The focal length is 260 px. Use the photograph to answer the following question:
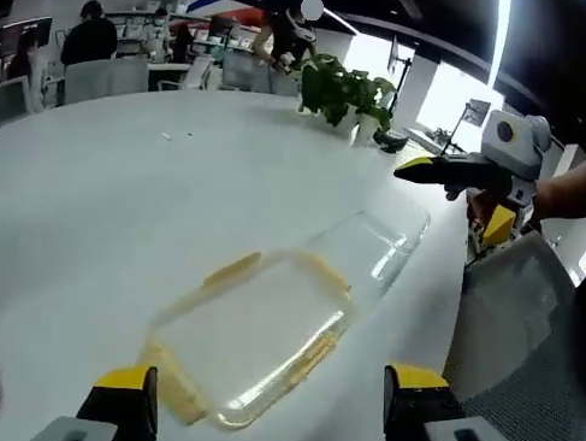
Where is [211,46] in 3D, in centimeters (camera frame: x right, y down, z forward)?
(-128.8, -292.5, 335.0)

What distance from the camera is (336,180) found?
0.50m

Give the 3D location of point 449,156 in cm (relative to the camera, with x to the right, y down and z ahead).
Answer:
(19.4, -8.5, 26.9)

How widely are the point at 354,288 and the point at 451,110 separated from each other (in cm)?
549.6

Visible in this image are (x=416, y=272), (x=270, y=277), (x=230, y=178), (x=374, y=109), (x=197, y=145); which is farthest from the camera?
(x=374, y=109)

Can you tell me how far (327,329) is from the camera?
0.693ft

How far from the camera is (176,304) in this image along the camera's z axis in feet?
0.61

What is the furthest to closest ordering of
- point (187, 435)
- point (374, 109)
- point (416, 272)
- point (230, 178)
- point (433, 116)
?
1. point (433, 116)
2. point (374, 109)
3. point (230, 178)
4. point (416, 272)
5. point (187, 435)

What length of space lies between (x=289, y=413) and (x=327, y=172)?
45.1cm

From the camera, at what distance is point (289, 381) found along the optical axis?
0.531 ft

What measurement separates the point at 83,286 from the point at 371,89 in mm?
936

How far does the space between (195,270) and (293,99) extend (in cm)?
133.4

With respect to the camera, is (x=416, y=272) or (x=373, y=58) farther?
(x=373, y=58)

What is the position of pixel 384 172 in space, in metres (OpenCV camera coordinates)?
(0.253, -0.136, 0.671)

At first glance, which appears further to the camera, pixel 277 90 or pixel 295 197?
pixel 277 90

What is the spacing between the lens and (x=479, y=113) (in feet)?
7.62

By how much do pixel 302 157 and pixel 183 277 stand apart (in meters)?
0.41

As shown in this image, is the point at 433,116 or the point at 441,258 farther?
the point at 433,116

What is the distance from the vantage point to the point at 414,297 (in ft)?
0.93

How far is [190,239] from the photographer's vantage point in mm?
253

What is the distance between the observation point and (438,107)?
4.24m

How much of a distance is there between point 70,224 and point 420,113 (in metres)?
5.61

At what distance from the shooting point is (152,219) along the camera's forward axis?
258 mm
